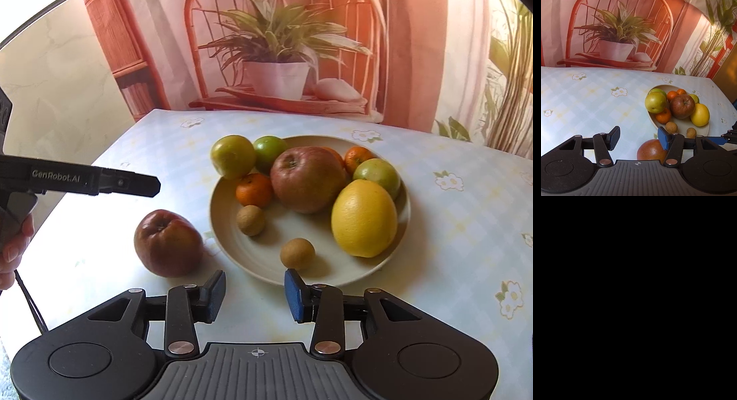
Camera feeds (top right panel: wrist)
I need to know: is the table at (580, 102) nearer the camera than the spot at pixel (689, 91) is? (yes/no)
Yes.

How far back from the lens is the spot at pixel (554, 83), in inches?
Roughly 10.1 inches from the viewpoint.

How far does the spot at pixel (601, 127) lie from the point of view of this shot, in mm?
I'd estimate 216 millimetres.

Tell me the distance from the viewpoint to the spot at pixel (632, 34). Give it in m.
Its depth is about 0.383 metres.

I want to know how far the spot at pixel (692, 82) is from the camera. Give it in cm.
47.5 centimetres, roughly.

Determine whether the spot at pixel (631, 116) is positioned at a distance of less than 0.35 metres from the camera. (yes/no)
Yes.

